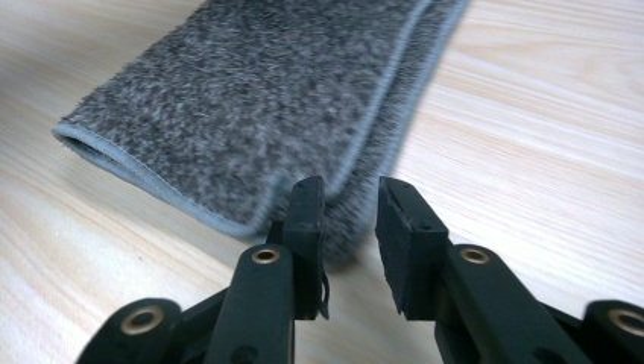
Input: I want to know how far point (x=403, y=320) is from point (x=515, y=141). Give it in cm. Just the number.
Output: 9.2
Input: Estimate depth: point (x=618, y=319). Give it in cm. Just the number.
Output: 5.6
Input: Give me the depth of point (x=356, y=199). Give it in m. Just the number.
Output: 0.118
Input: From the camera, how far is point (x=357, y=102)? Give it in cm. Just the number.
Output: 15.5
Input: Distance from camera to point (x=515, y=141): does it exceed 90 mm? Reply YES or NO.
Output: YES
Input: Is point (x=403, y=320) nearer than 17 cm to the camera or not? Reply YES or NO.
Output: YES
